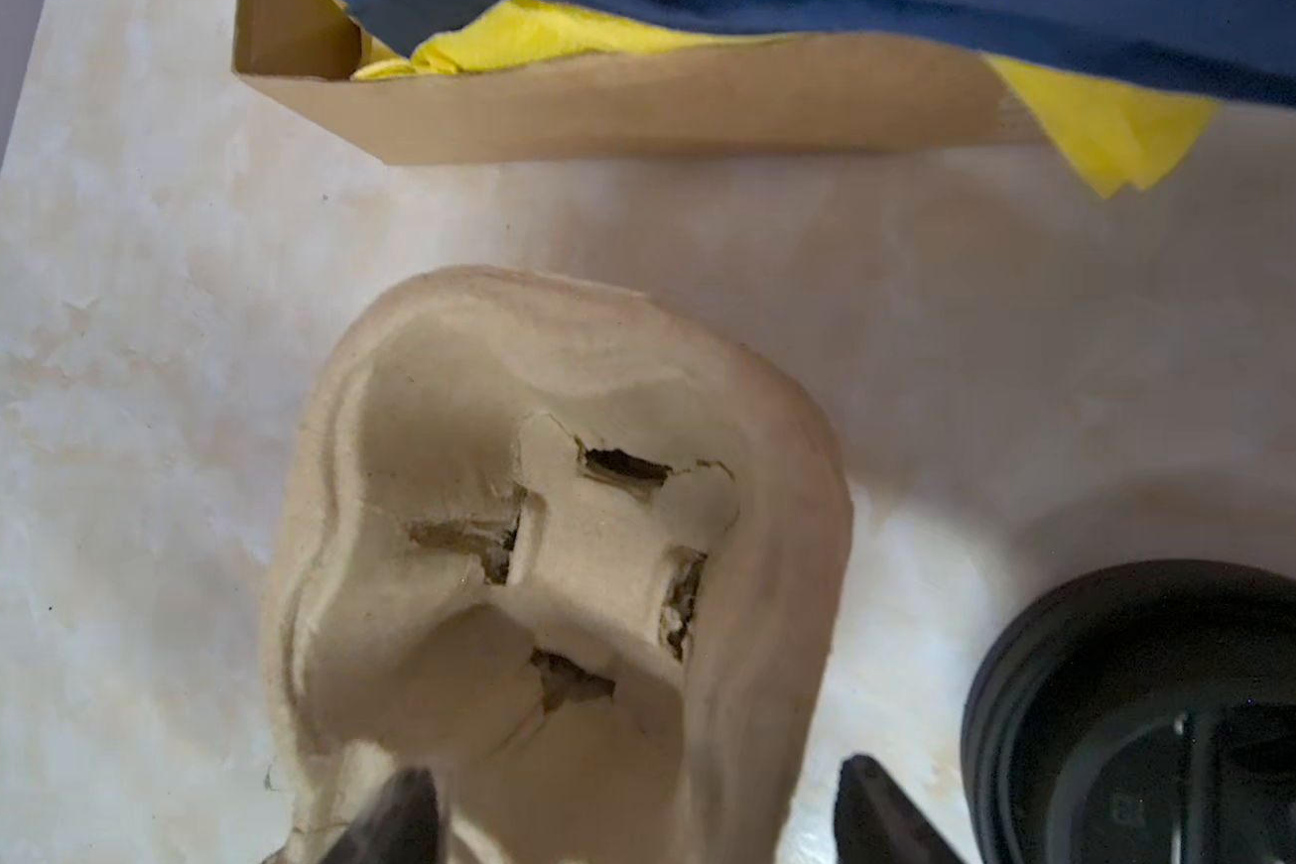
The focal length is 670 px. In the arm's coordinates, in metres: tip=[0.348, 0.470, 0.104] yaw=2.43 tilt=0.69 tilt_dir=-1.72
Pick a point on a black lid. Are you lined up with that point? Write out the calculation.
Black lid: pixel (1271, 819)
Where the gripper would land if lowered vertically: (662, 756)
Gap right in the picture ≈ 0.092 m
Gap up in the picture ≈ -0.012 m
Picture right, in the arm's axes = (cos(yaw), sin(yaw)) = (cos(2.43), sin(2.43)) = (-0.757, 0.653)
Picture up, in the arm's axes = (-sin(yaw), cos(yaw)) = (-0.653, -0.757)
Move = gap right × picture right + gap up × picture up = 0.092 × (-0.757, 0.653) + (-0.012) × (-0.653, -0.757) = (-0.062, 0.069) m
Target = tip + move = (0.348, 0.470) + (-0.062, 0.069) = (0.286, 0.539) m
Length of the move = √((-0.062)² + 0.069²) = 0.093 m
Lined up (within 0.02 m)? 0.093 ≥ 0.02, so no
